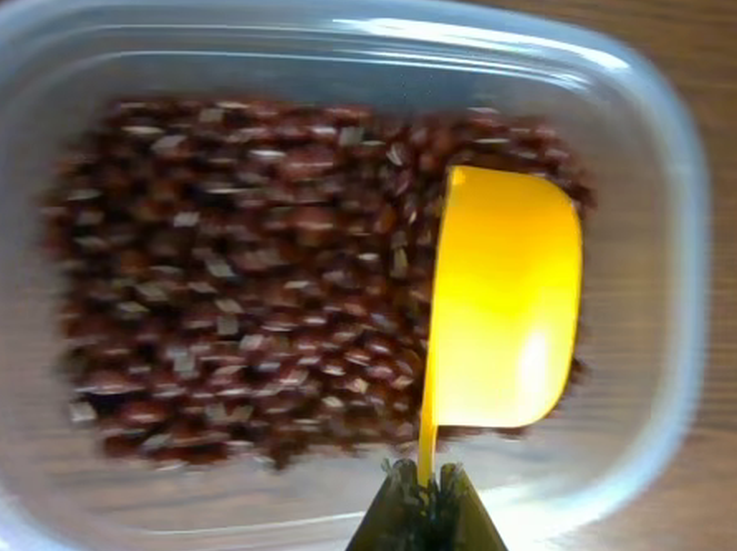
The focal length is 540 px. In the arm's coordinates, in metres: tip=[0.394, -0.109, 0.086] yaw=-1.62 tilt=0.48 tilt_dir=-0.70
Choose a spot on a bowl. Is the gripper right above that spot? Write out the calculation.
Bowl: pixel (86, 523)
Spot straight below the gripper: (375, 411)
Error right in the image ~ -0.082 m
Error up in the image ~ -0.042 m
Image right, in the arm's axes = (cos(yaw), sin(yaw)) = (cos(-1.62), sin(-1.62)) = (-0.049, -0.999)
Image up, in the arm's axes = (-sin(yaw), cos(yaw)) = (0.999, -0.049)
Move = error right * image right + error up * image up = -0.082 * (-0.049, -0.999) + (-0.042) * (0.999, -0.049) = (-0.038, 0.084) m
Goal = tip + move = (0.394, -0.109) + (-0.038, 0.084) = (0.356, -0.025) m
Distance to move = sqrt((-0.038)**2 + 0.084**2) = 0.092 m
Lined up (within 0.02 m)? 0.092 >= 0.02, so no
